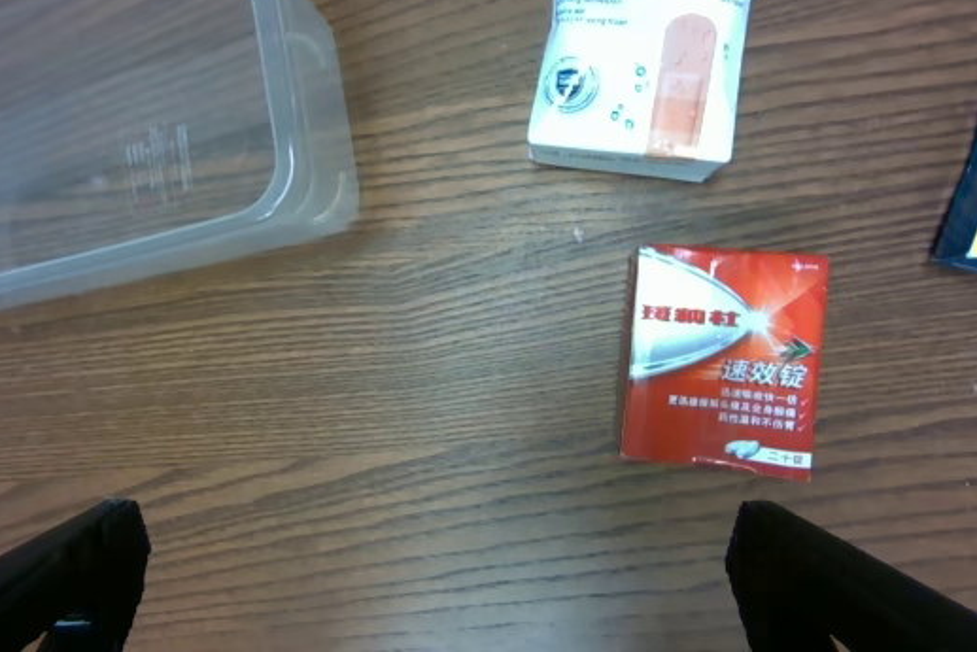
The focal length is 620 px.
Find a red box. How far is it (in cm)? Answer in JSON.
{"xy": [726, 312], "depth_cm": 23.6}
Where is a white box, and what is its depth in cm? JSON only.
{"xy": [634, 112], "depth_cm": 23.8}
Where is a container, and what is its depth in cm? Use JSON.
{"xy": [91, 131], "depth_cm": 34.1}
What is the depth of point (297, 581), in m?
0.313
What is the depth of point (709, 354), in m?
0.238
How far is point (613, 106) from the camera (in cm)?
24.0
